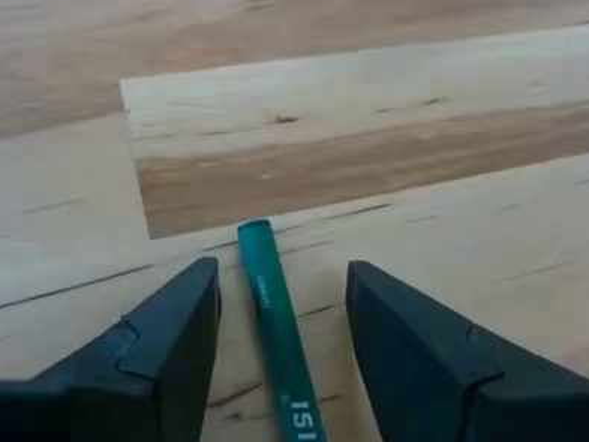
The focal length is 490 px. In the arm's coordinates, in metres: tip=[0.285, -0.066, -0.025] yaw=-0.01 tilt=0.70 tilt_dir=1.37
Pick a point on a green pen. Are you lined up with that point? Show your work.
Green pen: at (276, 333)
Going straight down, the gripper lands at: (286, 286)
Gap right in the picture ~ -0.008 m
Gap up in the picture ~ -0.012 m
Picture right, in the arm's axes = (cos(yaw), sin(yaw)) = (cos(-0.01), sin(-0.01)) = (1.000, -0.010)
Picture up, in the arm's axes = (-sin(yaw), cos(yaw)) = (0.010, 1.000)
Move = gap right * picture right + gap up * picture up = -0.008 * (1.000, -0.010) + (-0.012) * (0.010, 1.000) = (-0.008, -0.012) m
New position = tip + move = (0.285, -0.066) + (-0.008, -0.012) = (0.277, -0.078) m
Length of the move = sqrt((-0.008)**2 + (-0.012)**2) = 0.014 m
Lined up (within 0.02 m)? 0.014 < 0.02, so yes
